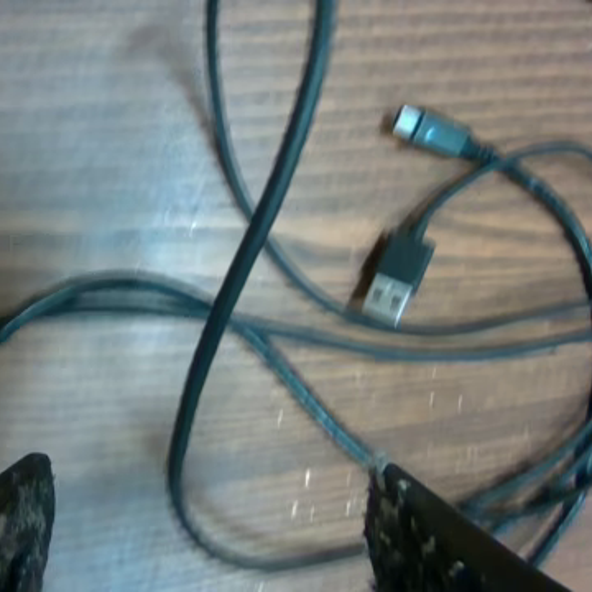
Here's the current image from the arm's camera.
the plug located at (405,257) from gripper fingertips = 4.3 in
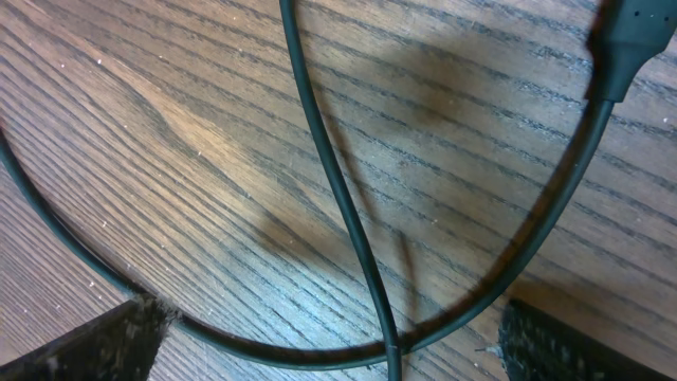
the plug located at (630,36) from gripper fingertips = 3.8 in
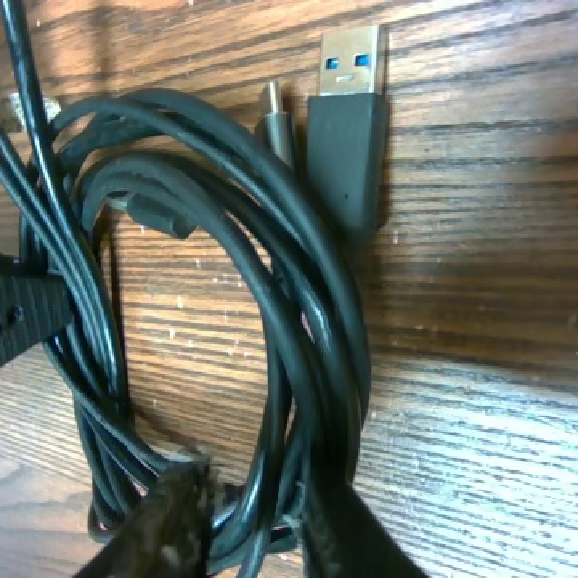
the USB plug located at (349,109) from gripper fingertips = 2.8 in
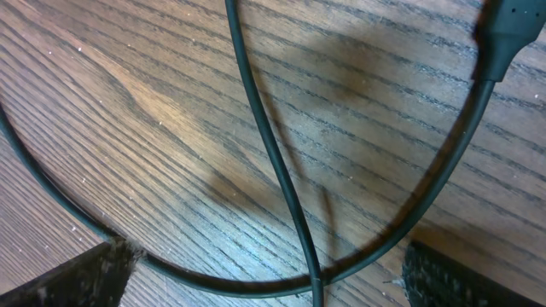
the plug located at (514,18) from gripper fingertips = 3.9 in
